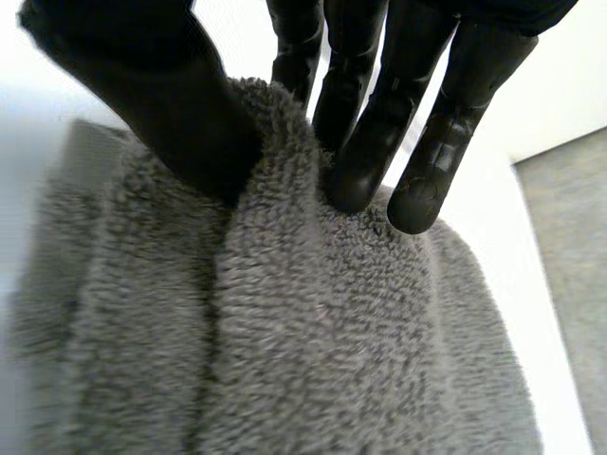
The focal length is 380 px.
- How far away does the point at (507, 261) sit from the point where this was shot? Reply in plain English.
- The depth of the point at (507, 261) is 54.0 centimeters.
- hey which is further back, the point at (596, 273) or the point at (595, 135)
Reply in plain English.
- Ranking the point at (596, 273) and the point at (595, 135) by depth, the farther comes out as the point at (595, 135).
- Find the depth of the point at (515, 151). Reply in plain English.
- The distance from the camera to the point at (515, 151) is 78.9 centimeters.
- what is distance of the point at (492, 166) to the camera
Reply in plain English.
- Measured from the camera, the point at (492, 166) is 67.2 centimeters away.
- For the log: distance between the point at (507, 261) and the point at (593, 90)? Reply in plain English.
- The distance of the point at (507, 261) from the point at (593, 90) is about 38.2 centimeters.
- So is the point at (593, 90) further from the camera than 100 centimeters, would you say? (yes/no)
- no
